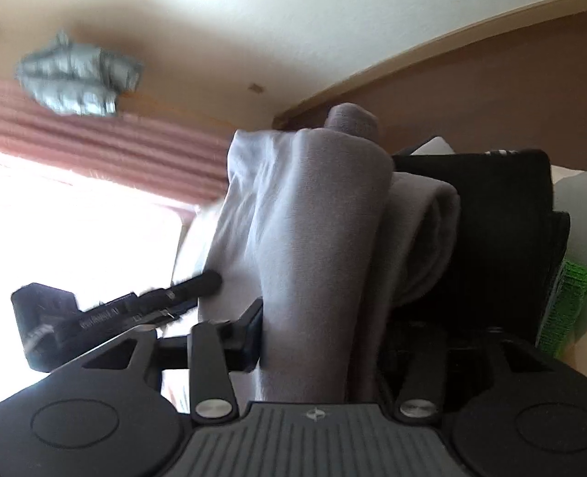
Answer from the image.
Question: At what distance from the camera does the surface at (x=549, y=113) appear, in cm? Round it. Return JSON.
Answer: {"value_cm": 71}

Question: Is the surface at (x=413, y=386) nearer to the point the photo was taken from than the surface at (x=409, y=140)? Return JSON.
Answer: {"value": true}

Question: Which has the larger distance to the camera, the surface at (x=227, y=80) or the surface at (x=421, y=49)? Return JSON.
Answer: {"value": "surface at (x=227, y=80)"}

